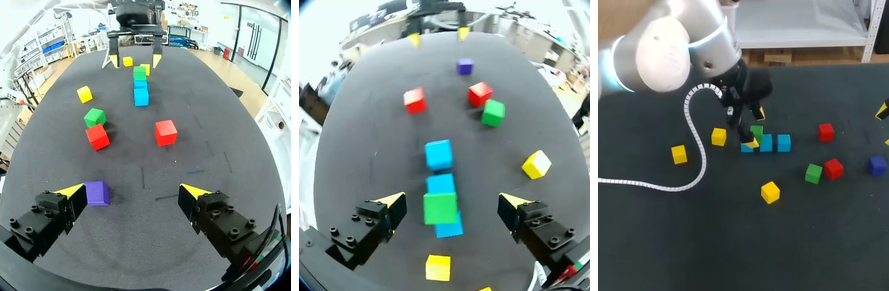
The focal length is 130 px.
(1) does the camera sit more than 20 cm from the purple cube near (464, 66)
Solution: yes
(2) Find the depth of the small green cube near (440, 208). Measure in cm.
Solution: about 10.9 cm
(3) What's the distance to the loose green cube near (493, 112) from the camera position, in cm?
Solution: about 18.4 cm
